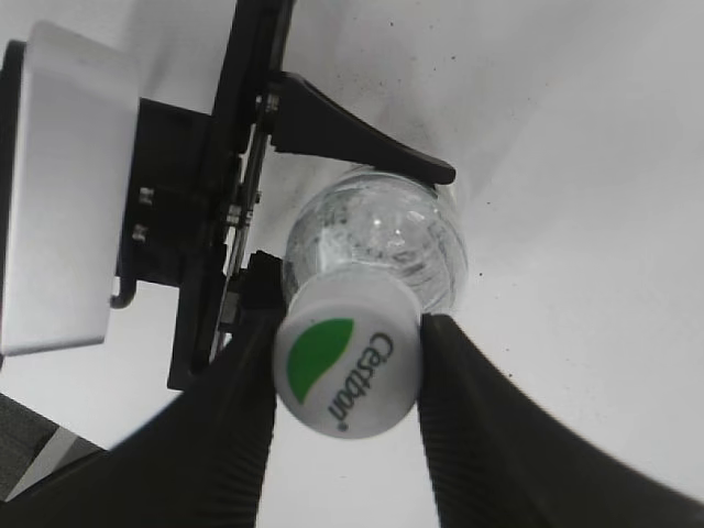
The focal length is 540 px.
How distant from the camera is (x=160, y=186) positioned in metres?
0.165

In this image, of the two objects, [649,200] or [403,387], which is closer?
[403,387]

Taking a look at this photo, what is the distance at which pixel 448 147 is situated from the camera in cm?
26.3

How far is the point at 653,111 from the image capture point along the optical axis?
245 millimetres

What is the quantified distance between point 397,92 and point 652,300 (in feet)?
0.523

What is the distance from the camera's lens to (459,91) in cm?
25.7

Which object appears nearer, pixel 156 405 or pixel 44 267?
pixel 44 267

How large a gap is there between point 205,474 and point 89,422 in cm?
31.4

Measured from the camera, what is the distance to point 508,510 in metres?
0.061

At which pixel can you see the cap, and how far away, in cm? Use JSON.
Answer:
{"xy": [347, 371], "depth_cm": 10.4}

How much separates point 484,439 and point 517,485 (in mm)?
11

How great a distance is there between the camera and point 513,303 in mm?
275

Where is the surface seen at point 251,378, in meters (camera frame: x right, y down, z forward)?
(-0.018, 0.024, 0.094)

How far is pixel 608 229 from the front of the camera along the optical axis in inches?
10.21

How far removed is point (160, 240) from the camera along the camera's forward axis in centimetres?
16.9

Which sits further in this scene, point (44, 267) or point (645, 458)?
point (645, 458)

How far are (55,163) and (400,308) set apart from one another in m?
0.075

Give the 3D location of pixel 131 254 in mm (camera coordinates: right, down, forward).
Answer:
(-72, 4, 175)
